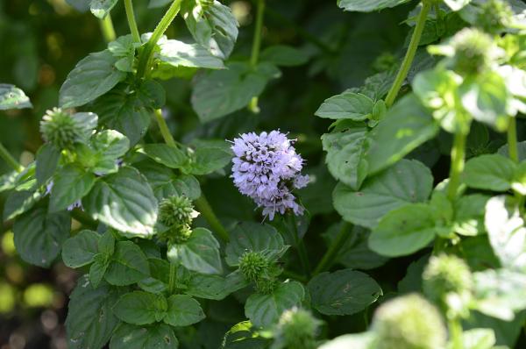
Prompt: How much greater is the camera distance to the green leaf located at 384,193 than to the green flower bud located at 446,279? In millimetres, please. Answer in a sentence.
Response: Behind the green flower bud located at 446,279, at a greater camera distance, sits the green leaf located at 384,193, by 60 mm.

Prompt: How much greater is the camera distance to pixel 126,81 than to pixel 72,138? In millimetres, please. Answer in a sentence.
Response: Behind pixel 72,138, at a greater camera distance, sits pixel 126,81, by 59 mm.

Prompt: Estimate how far from the lens pixel 332,107 is. In millimetres, please. Answer in a sentence.
Response: The depth at pixel 332,107 is 418 mm.

Prompt: From the green leaf located at 384,193, how far is the green flower bud located at 446,279? In millimetres, please. Answer in a sentence.
Response: The real-world distance between the green leaf located at 384,193 and the green flower bud located at 446,279 is approximately 67 mm.

Prompt: So how far away from us is pixel 69,98 in this picture? In millimetres, please. Answer in a sentence.
Response: Pixel 69,98 is at a depth of 428 mm.

